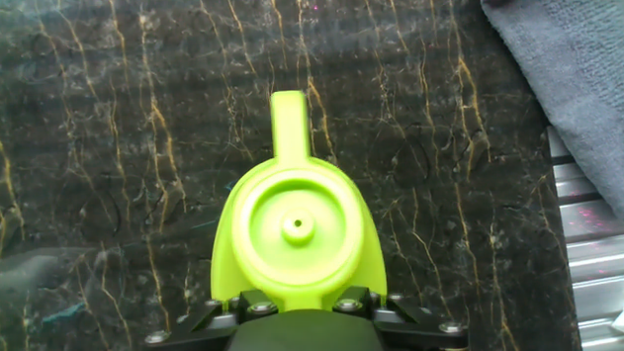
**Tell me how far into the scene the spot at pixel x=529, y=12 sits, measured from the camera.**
The camera is separated from the spot at pixel x=529, y=12 by 425 mm.

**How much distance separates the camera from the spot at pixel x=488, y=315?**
The picture puts the spot at pixel x=488, y=315 at a depth of 436 mm.

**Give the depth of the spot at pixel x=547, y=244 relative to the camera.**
The camera sees the spot at pixel x=547, y=244 at a depth of 440 mm.

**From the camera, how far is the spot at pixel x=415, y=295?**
The distance from the camera to the spot at pixel x=415, y=295 comes out to 432 mm.

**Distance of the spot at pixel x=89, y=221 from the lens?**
The estimated depth of the spot at pixel x=89, y=221 from the camera is 416 mm.

